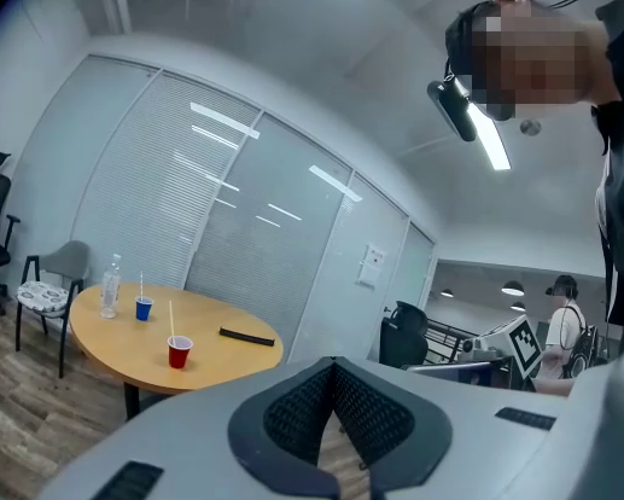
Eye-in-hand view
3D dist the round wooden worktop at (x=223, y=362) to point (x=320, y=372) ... 63 centimeters
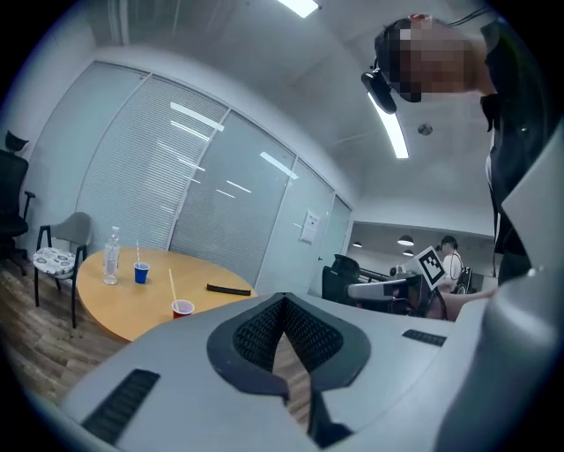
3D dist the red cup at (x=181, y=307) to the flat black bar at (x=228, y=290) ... 36 centimeters
